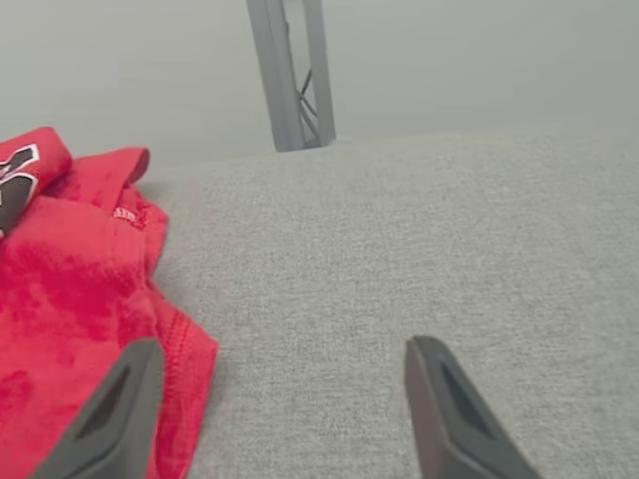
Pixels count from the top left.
Prompt: Along the viewing direction, how far away is the spot at pixel <339, 440>?
Response: 17.3 cm

Prompt: which of the spot at pixel <59, 477> and the spot at pixel <585, 171> does the camera see from farther away
Response: The spot at pixel <585, 171>

Prompt: Give me the range from the camera to the spot at pixel <317, 135>.
Response: 66.7 cm

Prompt: Depth comparison between the spot at pixel <576, 21> and the spot at pixel <320, 188>: which is farther?
Response: The spot at pixel <576, 21>

